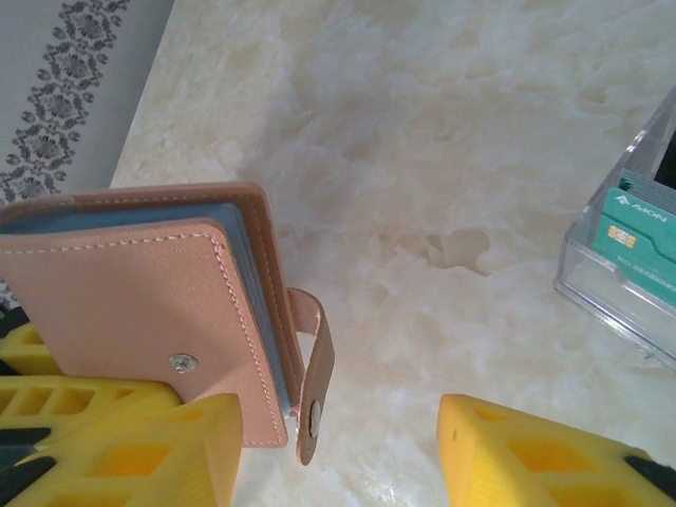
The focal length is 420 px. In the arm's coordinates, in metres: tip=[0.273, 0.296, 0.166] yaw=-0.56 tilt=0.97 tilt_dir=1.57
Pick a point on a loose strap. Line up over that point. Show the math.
Loose strap: pixel (315, 370)
Where the gripper would land: (523, 403)
Offset right in the picture ≈ -0.043 m
Offset up in the picture ≈ 0.013 m
Picture right, in the arm's axes = (cos(yaw), sin(yaw)) = (cos(-0.56), sin(-0.56)) = (0.847, -0.531)
Picture up, in the arm's axes = (-sin(yaw), cos(yaw)) = (0.531, 0.847)
Move = offset right × picture right + offset up × picture up = -0.043 × (0.847, -0.531) + 0.013 × (0.531, 0.847) = (-0.030, 0.034) m
Goal = tip + move = (0.273, 0.296) + (-0.030, 0.034) = (0.243, 0.330) m
Length of the move = √((-0.030)² + 0.034²) = 0.045 m
Lined up before the move (within 0.02 m)? 0.045 ≥ 0.02, so no
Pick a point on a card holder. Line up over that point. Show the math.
Card holder: pixel (138, 286)
Where the gripper would land: (523, 403)
Offset right in the picture ≈ -0.048 m
Offset up in the picture ≈ 0.032 m
Picture right, in the arm's axes = (cos(yaw), sin(yaw)) = (cos(-0.56), sin(-0.56)) = (0.847, -0.531)
Picture up, in the arm's axes = (-sin(yaw), cos(yaw)) = (0.531, 0.847)
Move = offset right × picture right + offset up × picture up = -0.048 × (0.847, -0.531) + 0.032 × (0.531, 0.847) = (-0.024, 0.053) m
Goal = tip + move = (0.273, 0.296) + (-0.024, 0.053) = (0.249, 0.349) m
Length of the move = √((-0.024)² + 0.053²) = 0.058 m
Lined up before the move (within 0.02 m)? 0.058 ≥ 0.02, so no
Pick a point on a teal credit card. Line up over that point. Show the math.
Teal credit card: pixel (634, 238)
Where the gripper would land: (523, 403)
Offset right in the picture ≈ 0.062 m
Offset up in the picture ≈ 0.063 m
Picture right, in the arm's axes = (cos(yaw), sin(yaw)) = (cos(-0.56), sin(-0.56)) = (0.847, -0.531)
Picture up, in the arm's axes = (-sin(yaw), cos(yaw)) = (0.531, 0.847)
Move = offset right × picture right + offset up × picture up = 0.062 × (0.847, -0.531) + 0.063 × (0.531, 0.847) = (0.086, 0.020) m
Goal = tip + move = (0.273, 0.296) + (0.086, 0.020) = (0.359, 0.316) m
Length of the move = √(0.086² + 0.020²) = 0.088 m
Lined up before the move (within 0.02 m)? 0.088 ≥ 0.02, so no
